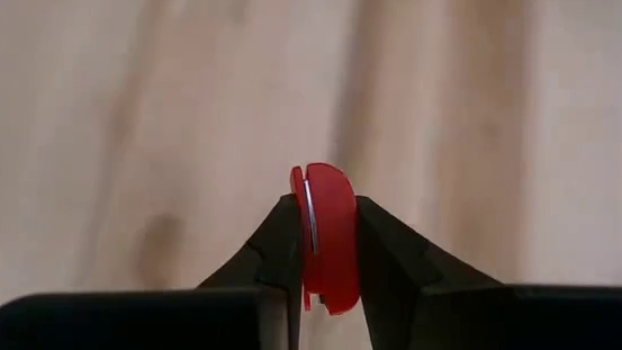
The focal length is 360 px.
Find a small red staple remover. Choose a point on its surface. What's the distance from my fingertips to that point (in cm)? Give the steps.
Where the fingertips would meet: pixel (329, 209), depth: about 10.9 cm
Small red staple remover: pixel (325, 234), depth: about 9.6 cm
Forward = object depth - fingertip depth = 9.6 - 10.9 = -1.3 cm
Right of the fingertips: about -0.2 cm
Down from the fingertips: about 0.5 cm
Straight-line distance = sqrt(forward^2 + right^2 + down^2) = sqrt((-1.3)^2 + (-0.2)^2 + 0.5^2) = 1.4 cm
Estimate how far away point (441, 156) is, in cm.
15.9
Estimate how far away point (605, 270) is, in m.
0.148
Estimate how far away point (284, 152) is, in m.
0.160
